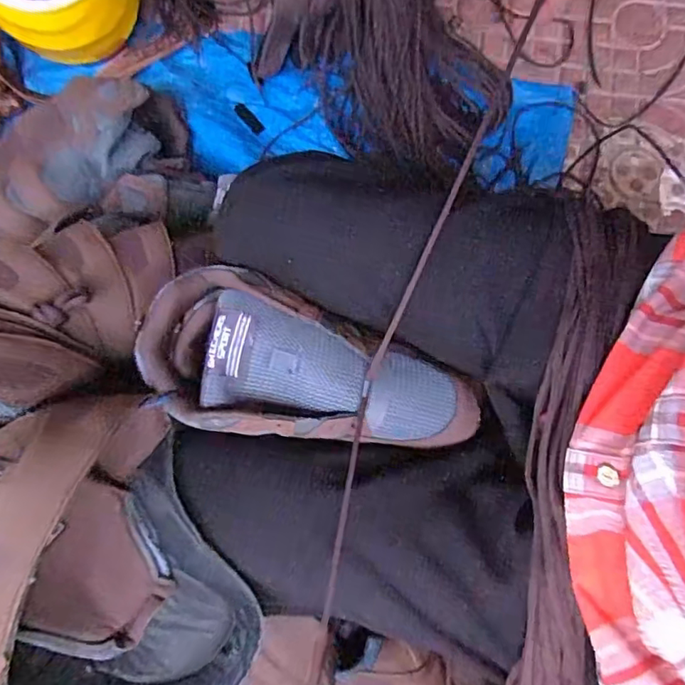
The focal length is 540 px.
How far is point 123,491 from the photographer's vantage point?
376mm

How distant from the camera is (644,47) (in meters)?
0.79

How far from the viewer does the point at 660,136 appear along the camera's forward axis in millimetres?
767

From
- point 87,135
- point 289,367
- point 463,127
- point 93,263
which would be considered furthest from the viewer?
point 463,127

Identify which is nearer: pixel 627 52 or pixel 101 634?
pixel 101 634

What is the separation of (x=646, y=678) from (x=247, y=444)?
0.27 meters

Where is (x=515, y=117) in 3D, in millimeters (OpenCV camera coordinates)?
(263, -340, 776)

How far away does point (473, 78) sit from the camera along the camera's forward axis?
75.5 cm

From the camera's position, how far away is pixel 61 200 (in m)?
0.68

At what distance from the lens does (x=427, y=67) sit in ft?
2.41

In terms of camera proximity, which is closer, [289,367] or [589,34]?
[289,367]

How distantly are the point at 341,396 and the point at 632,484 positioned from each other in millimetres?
182

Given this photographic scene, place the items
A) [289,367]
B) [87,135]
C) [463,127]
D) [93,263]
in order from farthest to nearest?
[463,127] → [87,135] → [93,263] → [289,367]

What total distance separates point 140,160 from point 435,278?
495 millimetres

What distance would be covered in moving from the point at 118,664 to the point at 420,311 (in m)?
0.30

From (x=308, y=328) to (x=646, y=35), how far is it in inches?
32.38

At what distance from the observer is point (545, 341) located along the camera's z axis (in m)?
0.36

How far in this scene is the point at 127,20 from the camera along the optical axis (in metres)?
0.76

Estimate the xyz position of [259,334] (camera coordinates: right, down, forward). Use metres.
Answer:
(-0.051, -0.006, 0.358)

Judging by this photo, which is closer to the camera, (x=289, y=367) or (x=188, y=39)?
(x=289, y=367)

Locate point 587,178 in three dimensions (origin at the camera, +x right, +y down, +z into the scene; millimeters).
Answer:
(369, -246, 767)

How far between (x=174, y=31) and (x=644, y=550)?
2.935 ft

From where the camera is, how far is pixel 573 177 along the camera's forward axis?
76.0 cm
